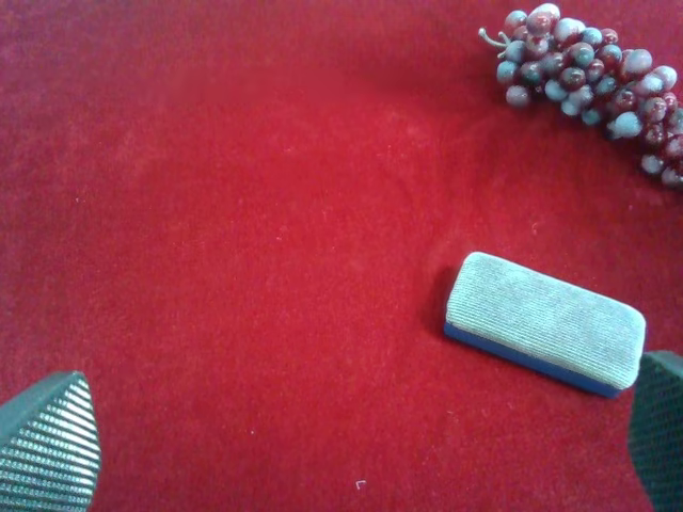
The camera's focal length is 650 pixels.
Where in the image can you see a sponge? x=545, y=319
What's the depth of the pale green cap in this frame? There isn't a pale green cap in this view.
